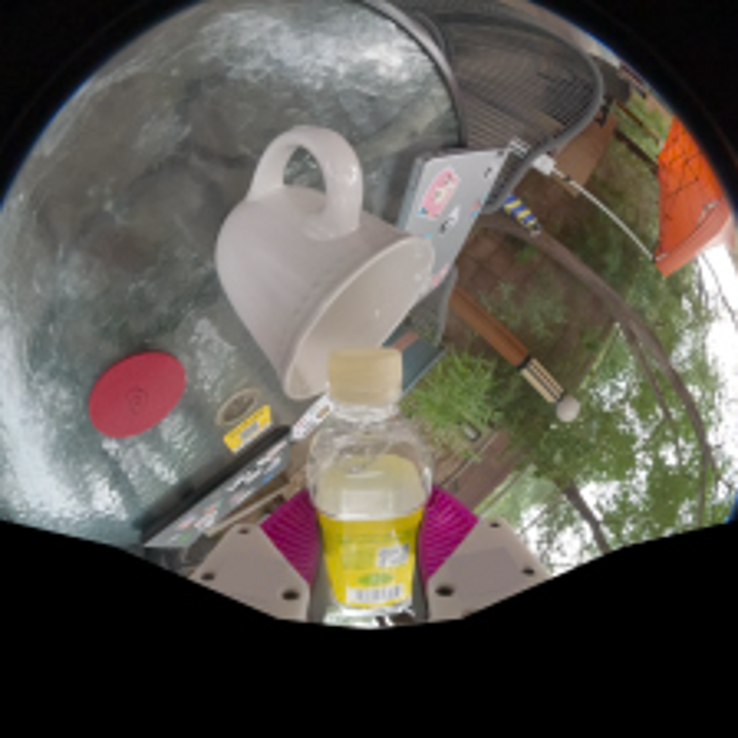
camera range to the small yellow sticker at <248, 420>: 360 mm
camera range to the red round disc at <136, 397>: 161 mm
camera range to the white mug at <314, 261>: 106 mm
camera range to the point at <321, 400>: 551 mm
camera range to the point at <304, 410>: 514 mm
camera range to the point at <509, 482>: 2829 mm
